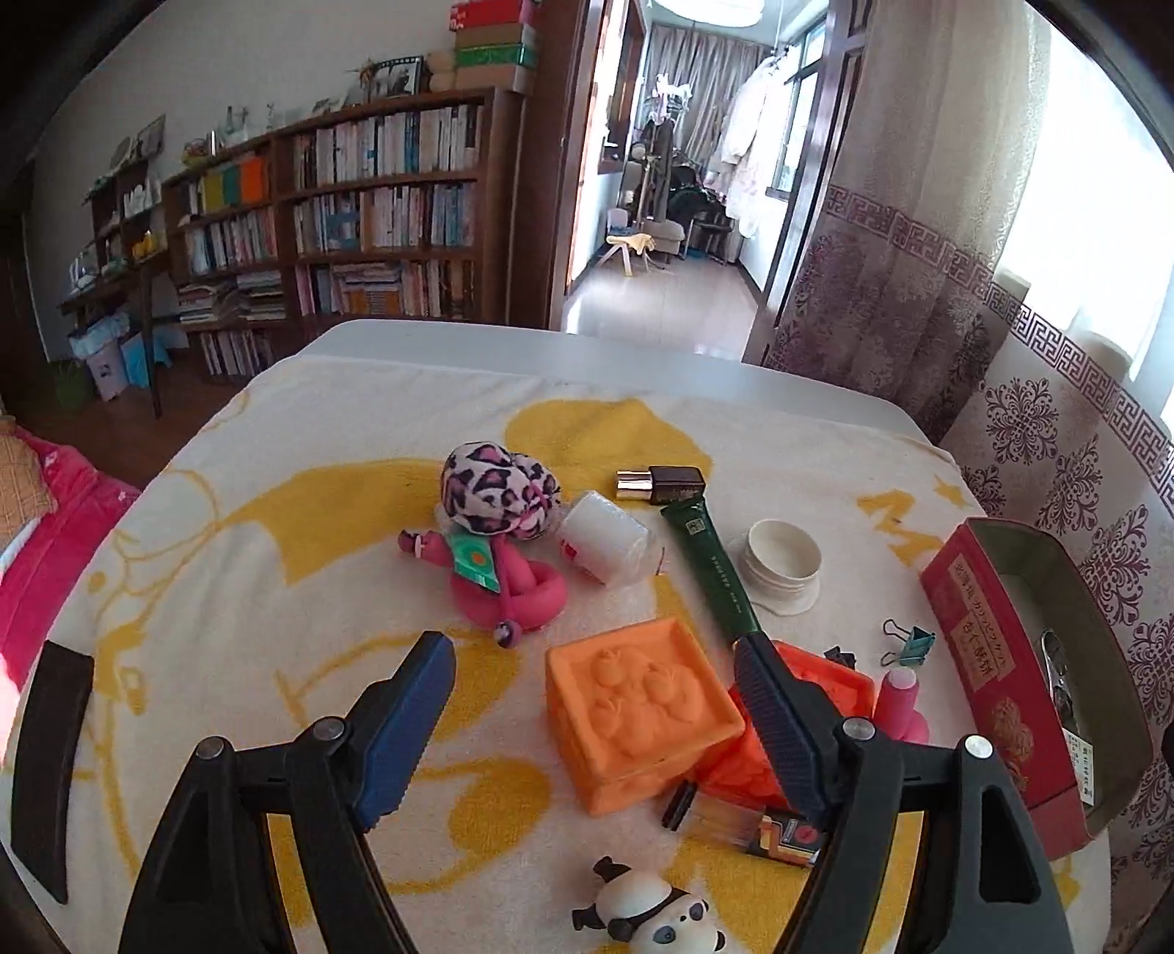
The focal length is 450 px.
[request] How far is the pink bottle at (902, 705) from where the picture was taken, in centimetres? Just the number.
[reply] 12.2
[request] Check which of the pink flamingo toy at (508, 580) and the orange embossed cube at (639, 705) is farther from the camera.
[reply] pink flamingo toy
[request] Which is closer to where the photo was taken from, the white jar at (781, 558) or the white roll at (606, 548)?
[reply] white roll
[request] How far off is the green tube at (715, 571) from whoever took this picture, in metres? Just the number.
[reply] 0.238
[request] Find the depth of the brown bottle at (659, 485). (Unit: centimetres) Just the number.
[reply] 28.4
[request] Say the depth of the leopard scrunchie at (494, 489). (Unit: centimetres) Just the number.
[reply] 19.1
